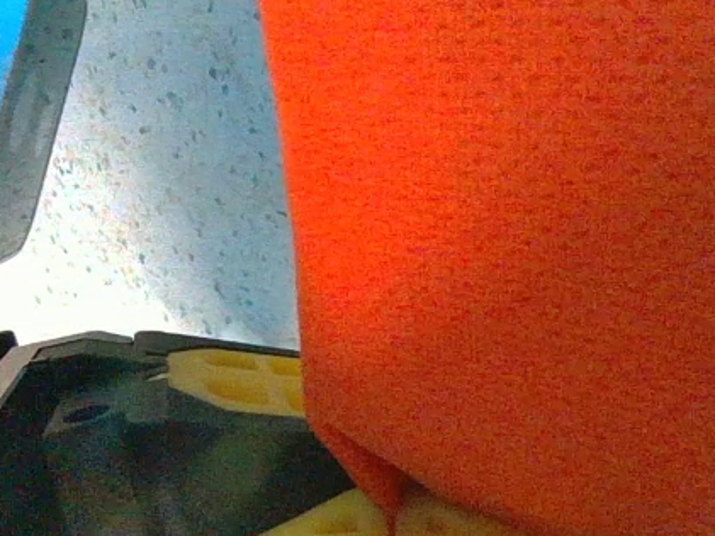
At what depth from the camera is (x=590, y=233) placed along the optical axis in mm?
64

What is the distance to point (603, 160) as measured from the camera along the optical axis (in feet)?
0.201

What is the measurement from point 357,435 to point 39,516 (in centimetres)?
4.3

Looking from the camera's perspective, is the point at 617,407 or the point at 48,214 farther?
the point at 48,214

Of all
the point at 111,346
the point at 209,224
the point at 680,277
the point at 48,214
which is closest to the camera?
the point at 680,277

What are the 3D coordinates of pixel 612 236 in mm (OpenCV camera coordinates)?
(25, -3, 63)

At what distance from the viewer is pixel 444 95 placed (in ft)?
0.210

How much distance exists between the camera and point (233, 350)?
0.132m

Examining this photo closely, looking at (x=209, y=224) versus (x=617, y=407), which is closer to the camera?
(x=617, y=407)

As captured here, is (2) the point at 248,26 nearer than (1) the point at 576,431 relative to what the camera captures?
No

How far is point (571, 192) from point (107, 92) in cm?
14.4

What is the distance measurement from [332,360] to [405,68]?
3.5 centimetres

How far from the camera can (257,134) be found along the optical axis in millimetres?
143

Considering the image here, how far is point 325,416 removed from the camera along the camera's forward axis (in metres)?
0.084

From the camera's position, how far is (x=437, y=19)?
6.2 centimetres

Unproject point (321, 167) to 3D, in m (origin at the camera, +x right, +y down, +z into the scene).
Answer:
(-0.004, -0.011, 0.072)

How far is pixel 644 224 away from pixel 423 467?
3.9cm

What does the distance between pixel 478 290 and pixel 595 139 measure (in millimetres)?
19

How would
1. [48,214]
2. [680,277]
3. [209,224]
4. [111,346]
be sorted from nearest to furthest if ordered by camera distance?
[680,277]
[111,346]
[209,224]
[48,214]

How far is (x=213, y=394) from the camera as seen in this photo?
0.100 metres

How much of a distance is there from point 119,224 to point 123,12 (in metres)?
0.061

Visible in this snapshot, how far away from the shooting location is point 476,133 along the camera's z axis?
2.52 inches

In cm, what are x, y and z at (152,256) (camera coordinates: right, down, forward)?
(-5.7, -0.3, 18.9)
